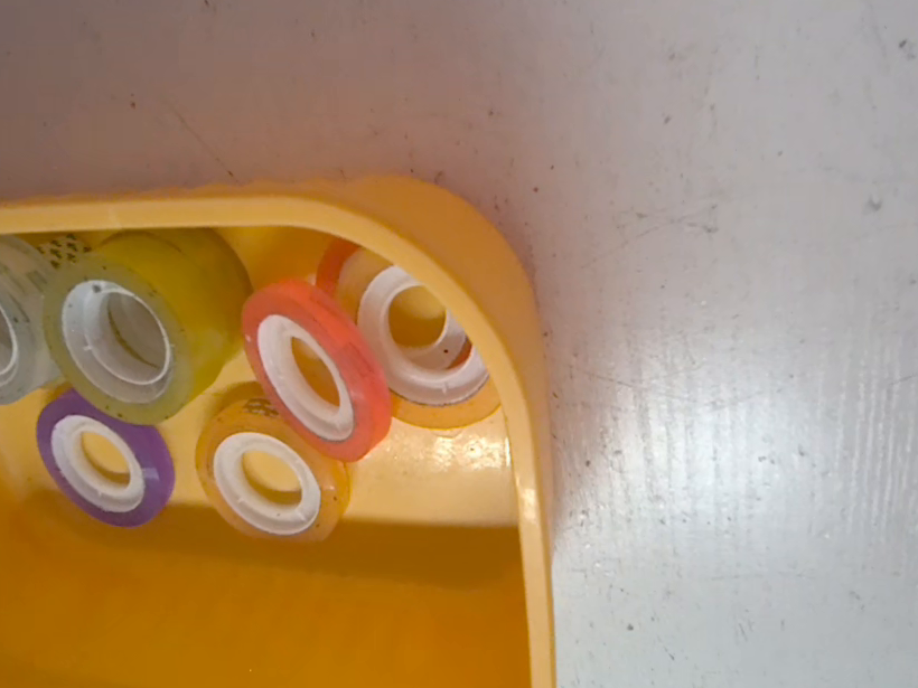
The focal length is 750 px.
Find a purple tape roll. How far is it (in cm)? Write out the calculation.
Pixel: (115, 499)
Opposite edges: (37, 433), (170, 494)
Apparent size = sqrt((170 - 37)**2 + (494 - 433)**2) = 146 px
Actual size ~ 5.4 cm
Depth = focal length * actual size / apparent size = 750 * 5.4 / 146 = 27.7 cm
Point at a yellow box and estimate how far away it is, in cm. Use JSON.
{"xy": [355, 658], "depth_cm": 25.7}
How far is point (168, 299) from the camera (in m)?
0.21
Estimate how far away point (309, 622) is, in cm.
26.9
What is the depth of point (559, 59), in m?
0.18
